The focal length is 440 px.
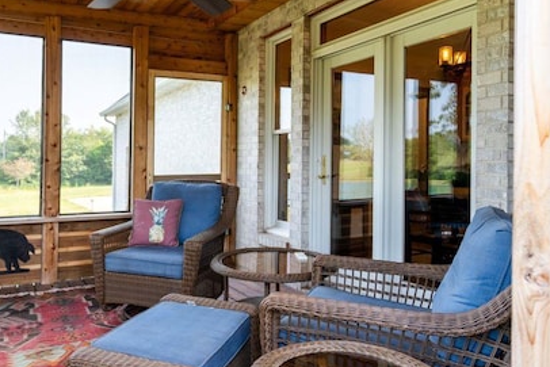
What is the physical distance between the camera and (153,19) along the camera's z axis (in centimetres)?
471

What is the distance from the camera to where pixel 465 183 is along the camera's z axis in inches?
122

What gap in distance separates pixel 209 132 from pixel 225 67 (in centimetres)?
81

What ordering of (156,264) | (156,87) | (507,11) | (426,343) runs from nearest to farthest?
(426,343)
(507,11)
(156,264)
(156,87)

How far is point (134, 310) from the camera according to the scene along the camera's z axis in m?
3.39

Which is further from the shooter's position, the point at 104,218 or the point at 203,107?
the point at 203,107

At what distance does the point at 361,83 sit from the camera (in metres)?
3.93

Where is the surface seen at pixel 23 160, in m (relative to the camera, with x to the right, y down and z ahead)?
(-2.51, -0.23, 4.09)

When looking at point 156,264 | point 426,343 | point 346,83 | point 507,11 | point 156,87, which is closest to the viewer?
point 426,343

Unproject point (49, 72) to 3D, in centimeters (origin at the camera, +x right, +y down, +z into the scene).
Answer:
(-228, -113, 418)

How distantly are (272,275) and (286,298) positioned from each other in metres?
0.78

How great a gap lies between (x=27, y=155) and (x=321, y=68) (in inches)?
119

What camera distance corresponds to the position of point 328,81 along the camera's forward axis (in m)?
4.24

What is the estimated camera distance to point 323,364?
140cm

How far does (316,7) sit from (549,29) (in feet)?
12.0

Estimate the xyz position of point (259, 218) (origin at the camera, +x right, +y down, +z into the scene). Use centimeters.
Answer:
(-19, 40, 495)

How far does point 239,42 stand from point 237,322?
13.5ft

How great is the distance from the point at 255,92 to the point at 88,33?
75.5 inches

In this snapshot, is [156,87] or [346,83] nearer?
[346,83]

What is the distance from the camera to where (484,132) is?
2677 millimetres

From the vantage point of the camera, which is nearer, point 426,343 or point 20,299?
point 426,343

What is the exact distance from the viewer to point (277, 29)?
4.68 m

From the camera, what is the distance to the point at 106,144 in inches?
179
